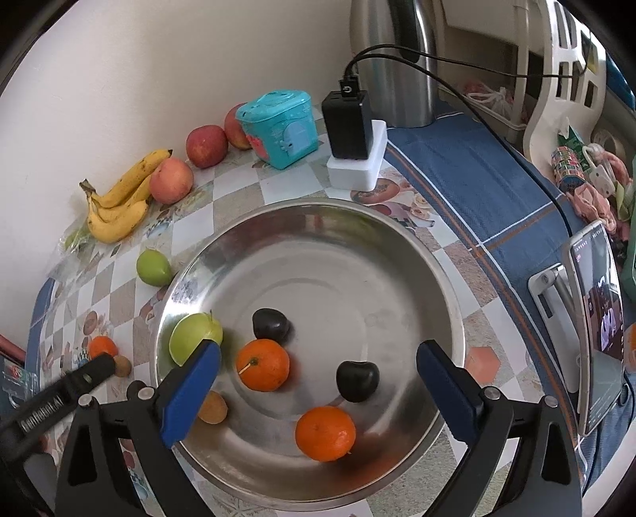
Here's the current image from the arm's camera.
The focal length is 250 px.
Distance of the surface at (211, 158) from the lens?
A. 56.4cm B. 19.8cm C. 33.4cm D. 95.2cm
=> C. 33.4cm
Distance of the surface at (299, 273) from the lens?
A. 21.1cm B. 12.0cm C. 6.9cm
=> A. 21.1cm
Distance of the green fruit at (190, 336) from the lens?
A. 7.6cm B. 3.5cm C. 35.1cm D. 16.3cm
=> D. 16.3cm
